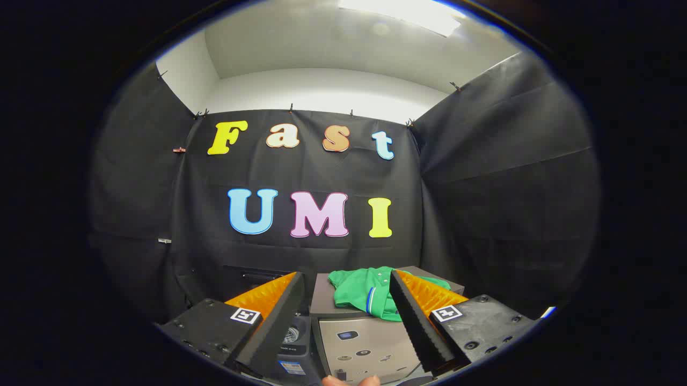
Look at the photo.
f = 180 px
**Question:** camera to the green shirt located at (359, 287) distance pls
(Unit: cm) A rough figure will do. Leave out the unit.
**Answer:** 40

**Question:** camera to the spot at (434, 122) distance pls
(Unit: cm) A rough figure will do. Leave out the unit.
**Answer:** 108

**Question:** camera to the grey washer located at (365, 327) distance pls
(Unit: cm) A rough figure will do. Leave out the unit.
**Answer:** 29

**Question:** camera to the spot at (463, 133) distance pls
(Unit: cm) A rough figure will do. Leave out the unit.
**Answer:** 81

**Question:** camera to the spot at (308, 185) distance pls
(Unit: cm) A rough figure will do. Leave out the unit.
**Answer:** 109

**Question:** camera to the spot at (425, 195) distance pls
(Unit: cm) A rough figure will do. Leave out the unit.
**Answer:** 119

